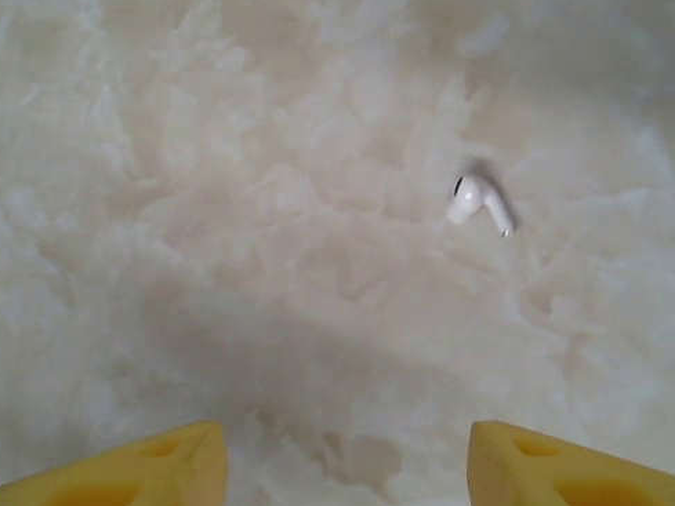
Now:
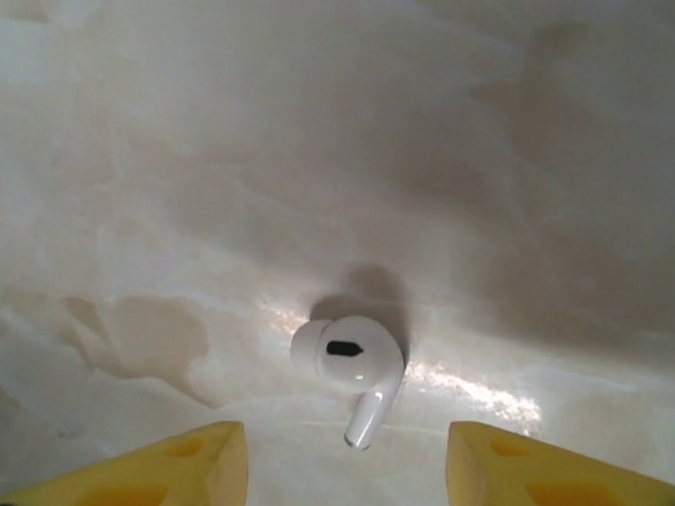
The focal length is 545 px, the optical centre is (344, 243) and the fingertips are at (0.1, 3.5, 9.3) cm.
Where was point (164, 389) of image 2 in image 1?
[369, 493]
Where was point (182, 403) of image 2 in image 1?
[378, 502]
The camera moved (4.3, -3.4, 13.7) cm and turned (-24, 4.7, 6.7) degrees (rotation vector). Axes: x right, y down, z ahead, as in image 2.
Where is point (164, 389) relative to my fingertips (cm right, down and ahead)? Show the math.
In image 1: (369, 493)
Lens distortion: small
Corrected for the turn = (369, 493) rotated by (24, -4.7, -6.7) degrees = (337, 248)
Disparity in x = 337 - 164 = 173 px
Pixels from centre = 337 - 344 = -7 px
Depth = (focal length * move right - pixels from centre * move ahead) / disparity = (545 * 4.3 - (-7) * 13.7) / 173 = (2343.5 - (-95.9)) / 173 = 2439.4 / 173 = 14.1 cm
Right of the camera = (x - centre x) * depth / focal length = (164 - 344) * 14.1 / 545 = -4.7 cm
Down from the camera = (y - centre y) * depth / focal length = (389 - 243) * 14.1 / 545 = 3.8 cm
Offset = (right, down, depth) - fingertips = (-4.7, 3.8, 14.1) - (0.1, 3.5, 9.3) = (-4.8, 0.3, 4.8) cm
Between the fingers? no
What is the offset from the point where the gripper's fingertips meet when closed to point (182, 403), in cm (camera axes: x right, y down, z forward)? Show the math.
In image 1: (378, 502)
Lens distortion: small
Corrected for the turn = (378, 502) rotated by (24, -4.7, -6.7) degrees = (346, 254)
Disparity in x = 346 - 182 = 164 px
Pixels from centre = 346 - 344 = 2 px
Depth = (focal length * move right - pixels from centre * move ahead) / disparity = (545 * 4.3 - 2 * 13.7) / 164 = (2343.5 - 27.4) / 164 = 2316.1 / 164 = 14.1 cm
Right of the camera = (x - centre x) * depth / focal length = (182 - 344) * 14.1 / 545 = -4.2 cm
Down from the camera = (y - centre y) * depth / focal length = (403 - 243) * 14.1 / 545 = 4.1 cm
Offset = (right, down, depth) - fingertips = (-4.2, 4.1, 14.1) - (0.1, 3.5, 9.3) = (-4.3, 0.6, 4.8) cm
Between the fingers? no
